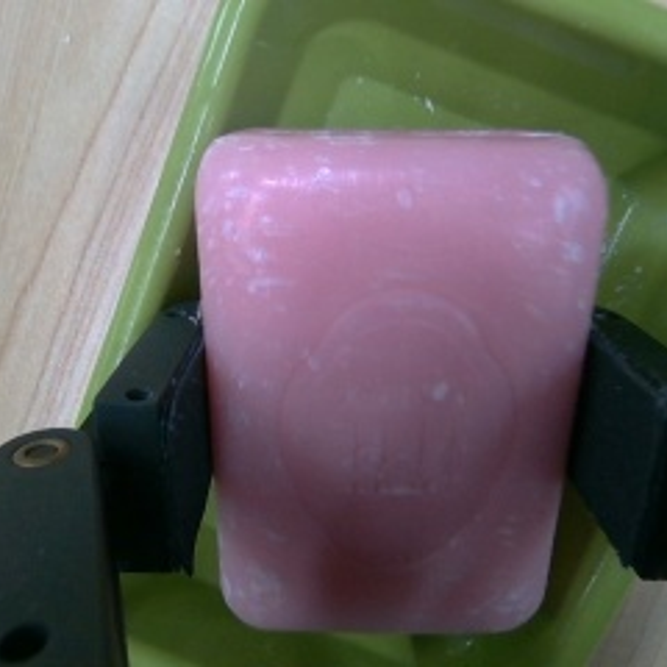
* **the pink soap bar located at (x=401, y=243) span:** 6.7 cm
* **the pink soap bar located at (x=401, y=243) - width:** 4.7 cm
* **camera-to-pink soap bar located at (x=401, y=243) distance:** 6.9 cm
